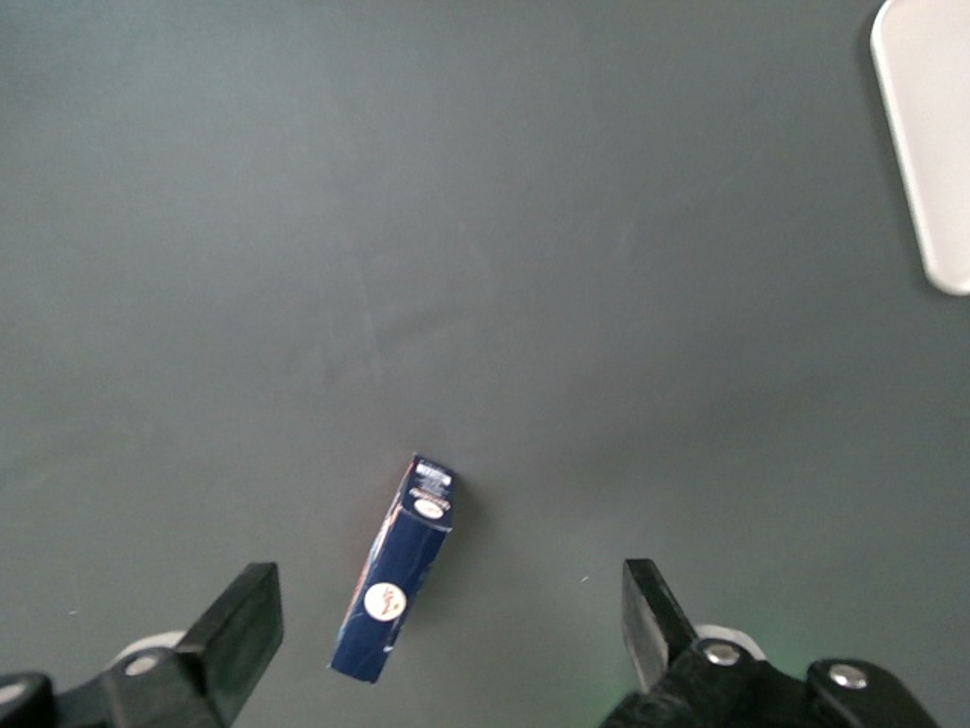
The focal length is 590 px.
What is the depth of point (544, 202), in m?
0.521
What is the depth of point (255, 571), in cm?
14.2
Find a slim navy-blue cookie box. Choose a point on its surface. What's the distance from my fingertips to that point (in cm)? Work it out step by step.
Where the fingertips would meet: at (445, 560), depth ≈ 16.3 cm
Slim navy-blue cookie box: at (397, 569), depth ≈ 44.5 cm
Forward = object depth - fingertip depth = 44.5 - 16.3 = 28.2 cm
Right of the fingertips ≈ -5.7 cm
Down from the fingertips ≈ 9.7 cm
Straight-line distance = √(forward² + right² + down²) = √(28.2² + (-5.7)² + 9.7²) = 30.4 cm
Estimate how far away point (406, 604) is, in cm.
44.7
